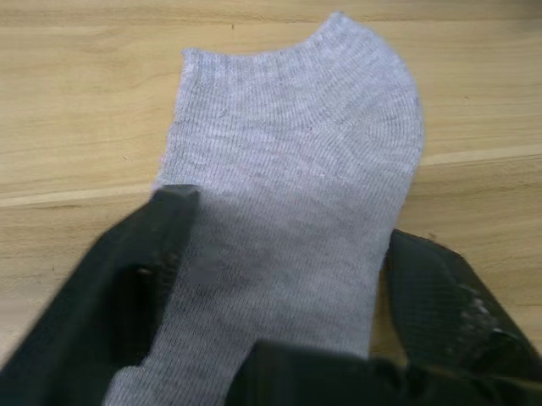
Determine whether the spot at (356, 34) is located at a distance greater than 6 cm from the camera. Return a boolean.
True
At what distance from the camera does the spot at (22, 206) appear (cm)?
About 11.1 cm.
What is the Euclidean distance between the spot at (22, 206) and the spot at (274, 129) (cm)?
About 8.9 cm.
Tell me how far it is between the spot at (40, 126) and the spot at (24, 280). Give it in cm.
About 5.5 cm.
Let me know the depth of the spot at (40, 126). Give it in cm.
About 12.0 cm.
